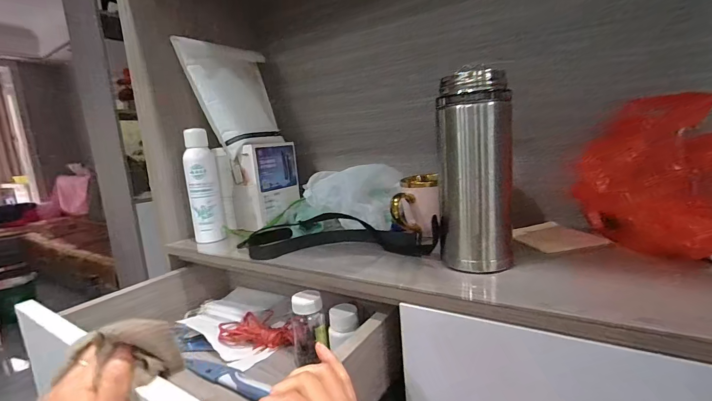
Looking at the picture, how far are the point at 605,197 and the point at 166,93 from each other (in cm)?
69.1

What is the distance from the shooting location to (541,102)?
56.0 centimetres

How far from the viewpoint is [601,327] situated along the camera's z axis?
10.45 inches

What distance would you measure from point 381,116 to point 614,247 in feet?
1.588

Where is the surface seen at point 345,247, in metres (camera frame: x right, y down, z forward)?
(-0.015, 0.069, 0.508)

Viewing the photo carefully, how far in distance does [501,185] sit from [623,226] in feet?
0.627

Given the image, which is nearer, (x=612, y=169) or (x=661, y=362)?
(x=661, y=362)

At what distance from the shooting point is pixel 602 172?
1.361ft

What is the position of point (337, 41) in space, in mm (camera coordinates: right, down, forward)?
(-40, -338, 732)

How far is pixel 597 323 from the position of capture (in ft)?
0.873

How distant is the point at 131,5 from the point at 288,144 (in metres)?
0.344

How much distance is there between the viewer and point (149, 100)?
0.584 meters

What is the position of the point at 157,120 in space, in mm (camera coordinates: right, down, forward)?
(-343, -138, 594)

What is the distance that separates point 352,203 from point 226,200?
0.296m

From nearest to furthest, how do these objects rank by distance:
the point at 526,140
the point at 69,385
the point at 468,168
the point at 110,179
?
1. the point at 69,385
2. the point at 468,168
3. the point at 526,140
4. the point at 110,179

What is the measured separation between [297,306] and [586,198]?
419 millimetres

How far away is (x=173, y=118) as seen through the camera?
23.86 inches

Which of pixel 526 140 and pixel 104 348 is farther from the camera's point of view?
pixel 526 140

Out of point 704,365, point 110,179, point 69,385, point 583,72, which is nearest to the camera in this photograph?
point 704,365

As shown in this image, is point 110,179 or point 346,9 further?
point 110,179

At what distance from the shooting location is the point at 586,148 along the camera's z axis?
44.4cm

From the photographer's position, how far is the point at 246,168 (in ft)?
2.104

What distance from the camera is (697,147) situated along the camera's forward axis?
24.5cm
